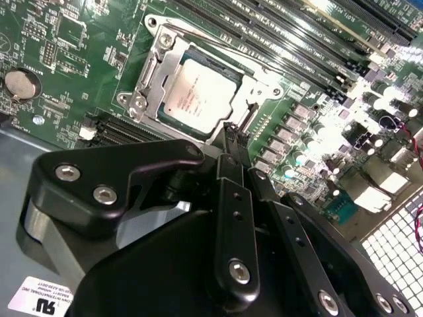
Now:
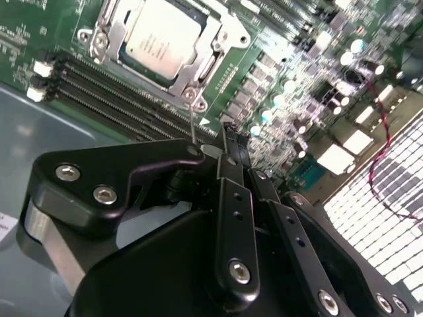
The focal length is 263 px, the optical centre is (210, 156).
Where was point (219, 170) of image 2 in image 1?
on the gripper
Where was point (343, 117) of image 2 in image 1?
[375, 154]
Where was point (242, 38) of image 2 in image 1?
[275, 90]
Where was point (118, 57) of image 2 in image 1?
[157, 116]
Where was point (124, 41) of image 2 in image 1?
[162, 102]
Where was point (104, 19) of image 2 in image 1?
[143, 84]
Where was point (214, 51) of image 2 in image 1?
[249, 104]
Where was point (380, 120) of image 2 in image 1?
[415, 159]
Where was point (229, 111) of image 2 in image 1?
[264, 157]
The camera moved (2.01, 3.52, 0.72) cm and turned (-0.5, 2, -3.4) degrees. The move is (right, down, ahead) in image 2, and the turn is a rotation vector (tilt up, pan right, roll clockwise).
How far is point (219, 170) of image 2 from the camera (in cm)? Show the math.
In image 1: it moves with the camera, so can't triangulate
Estimated depth ≈ 11.1 cm
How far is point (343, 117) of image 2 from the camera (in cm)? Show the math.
In image 1: (375, 154)
Lens distortion: small
With the camera's turn undone = (375, 154) rotated by (0.5, -2, 3.4) degrees = (362, 161)
Disparity in y = 161 - 117 = 44 px
Pixels from centre = 161 - 156 = 5 px
Depth = (focal length * move down - pixels from centre * move ahead) / disparity = (263 * 3.52 - 5 * 0.72) / 44 = (925.76 - 3.6) / 44 = 922.16 / 44 = 21.0 cm
